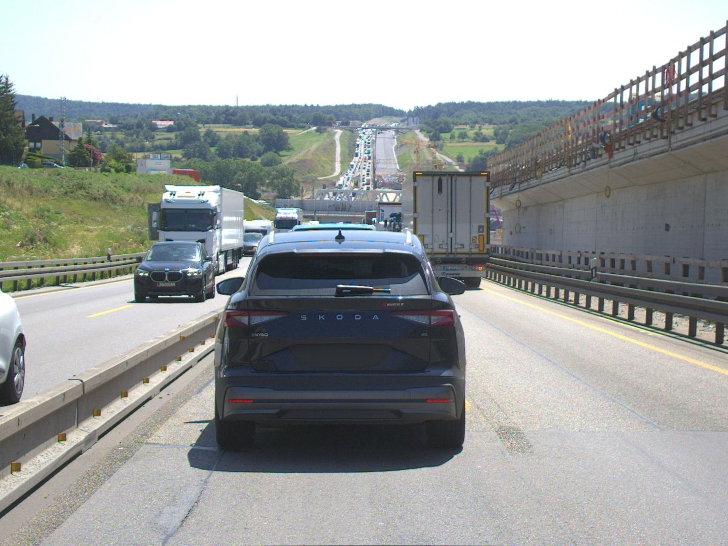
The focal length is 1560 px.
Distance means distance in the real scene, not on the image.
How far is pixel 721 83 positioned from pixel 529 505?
28.0 metres

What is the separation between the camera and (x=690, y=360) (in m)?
20.5

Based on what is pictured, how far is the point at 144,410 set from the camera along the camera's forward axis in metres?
13.7

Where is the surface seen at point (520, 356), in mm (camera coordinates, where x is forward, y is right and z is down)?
(20652, 2071, 1107)

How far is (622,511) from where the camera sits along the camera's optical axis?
8990mm

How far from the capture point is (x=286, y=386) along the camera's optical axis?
408 inches

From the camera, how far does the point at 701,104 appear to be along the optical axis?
126ft

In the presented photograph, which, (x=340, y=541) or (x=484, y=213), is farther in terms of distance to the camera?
(x=484, y=213)

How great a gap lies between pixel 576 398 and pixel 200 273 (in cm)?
2633

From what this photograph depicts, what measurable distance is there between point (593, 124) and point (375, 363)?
161 feet

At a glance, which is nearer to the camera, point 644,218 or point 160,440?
point 160,440

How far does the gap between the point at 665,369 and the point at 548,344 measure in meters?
4.68

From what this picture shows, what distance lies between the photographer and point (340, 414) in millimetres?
10289

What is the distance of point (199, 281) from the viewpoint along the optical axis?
40.8 meters

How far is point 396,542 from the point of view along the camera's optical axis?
7983mm

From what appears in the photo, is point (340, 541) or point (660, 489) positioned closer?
point (340, 541)

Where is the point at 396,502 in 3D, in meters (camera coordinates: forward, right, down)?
(9.20, 0.20, 1.34)

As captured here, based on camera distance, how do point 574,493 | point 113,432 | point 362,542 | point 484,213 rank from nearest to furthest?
1. point 362,542
2. point 574,493
3. point 113,432
4. point 484,213

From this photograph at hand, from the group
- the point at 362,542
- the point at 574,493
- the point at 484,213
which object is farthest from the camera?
the point at 484,213

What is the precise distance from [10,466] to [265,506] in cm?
147

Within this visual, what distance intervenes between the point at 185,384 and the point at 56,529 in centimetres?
842

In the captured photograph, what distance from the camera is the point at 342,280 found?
10.5 meters

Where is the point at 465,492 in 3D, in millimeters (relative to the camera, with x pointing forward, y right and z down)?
(9629, 624, 1344)
